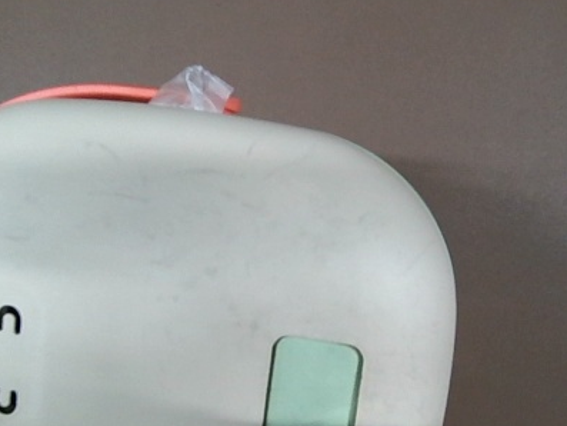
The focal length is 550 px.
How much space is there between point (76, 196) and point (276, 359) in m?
0.074

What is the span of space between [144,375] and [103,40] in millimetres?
264

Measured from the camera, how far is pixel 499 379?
31.4cm

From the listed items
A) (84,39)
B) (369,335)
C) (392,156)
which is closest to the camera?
(369,335)

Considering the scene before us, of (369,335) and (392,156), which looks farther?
(392,156)

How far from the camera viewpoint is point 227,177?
0.157 meters

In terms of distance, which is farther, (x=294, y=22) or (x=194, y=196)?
(x=294, y=22)

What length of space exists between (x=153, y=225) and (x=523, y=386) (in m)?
0.256

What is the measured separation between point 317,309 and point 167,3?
10.42 inches

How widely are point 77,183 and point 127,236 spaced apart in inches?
0.84

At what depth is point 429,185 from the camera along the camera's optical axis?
0.321 m

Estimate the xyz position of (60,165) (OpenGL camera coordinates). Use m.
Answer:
(-0.063, 0.013, -0.166)

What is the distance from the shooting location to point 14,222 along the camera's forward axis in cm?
16.8

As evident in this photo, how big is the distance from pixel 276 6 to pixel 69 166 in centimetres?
21.1

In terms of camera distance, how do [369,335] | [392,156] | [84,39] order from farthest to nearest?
[84,39] > [392,156] > [369,335]

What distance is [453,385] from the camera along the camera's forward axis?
1.051 feet

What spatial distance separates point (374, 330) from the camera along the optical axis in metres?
0.150

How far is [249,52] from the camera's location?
1.123ft

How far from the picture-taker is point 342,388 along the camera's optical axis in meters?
0.151

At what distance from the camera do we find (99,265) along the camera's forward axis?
16.2cm

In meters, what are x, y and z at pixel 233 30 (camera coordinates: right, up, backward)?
(-0.029, 0.109, -0.344)

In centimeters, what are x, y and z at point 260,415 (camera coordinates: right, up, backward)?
(-0.7, -5.8, -15.5)
